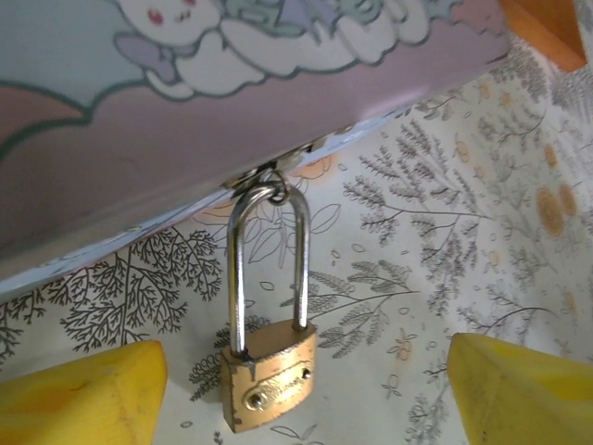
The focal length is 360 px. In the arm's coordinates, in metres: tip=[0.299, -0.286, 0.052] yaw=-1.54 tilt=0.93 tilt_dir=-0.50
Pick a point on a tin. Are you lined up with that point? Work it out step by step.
Tin: pixel (185, 110)
Going straight down, the gripper lands at: (282, 354)
Offset right in the image ≈ -0.046 m
Offset up in the image ≈ 0.032 m
Image right, in the arm's axes = (cos(yaw), sin(yaw)) = (cos(-1.54), sin(-1.54)) = (0.031, -1.000)
Image up, in the arm's axes = (-sin(yaw), cos(yaw)) = (1.000, 0.031)
Move = offset right * image right + offset up * image up = -0.046 * (0.031, -1.000) + 0.032 * (1.000, 0.031) = (0.031, 0.047) m
Target = tip + move = (0.299, -0.286) + (0.031, 0.047) = (0.330, -0.239) m
Length of the move = sqrt(0.031^2 + 0.047^2) = 0.056 m
Lined up (within 0.02 m)? 0.056 >= 0.02, so no
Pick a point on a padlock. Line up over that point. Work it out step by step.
Padlock: pixel (268, 385)
Going straight down, the gripper lands at: (282, 354)
Offset right in the image ≈ -0.002 m
Offset up in the image ≈ -0.009 m
Image right, in the arm's axes = (cos(yaw), sin(yaw)) = (cos(-1.54), sin(-1.54)) = (0.031, -1.000)
Image up, in the arm's axes = (-sin(yaw), cos(yaw)) = (1.000, 0.031)
Move = offset right * image right + offset up * image up = -0.002 * (0.031, -1.000) + (-0.009) * (1.000, 0.031) = (-0.009, 0.002) m
Target = tip + move = (0.299, -0.286) + (-0.009, 0.002) = (0.290, -0.284) m
Length of the move = sqrt((-0.009)^2 + 0.002^2) = 0.009 m
Already lined up (within 0.02 m)? 0.009 < 0.02, so yes
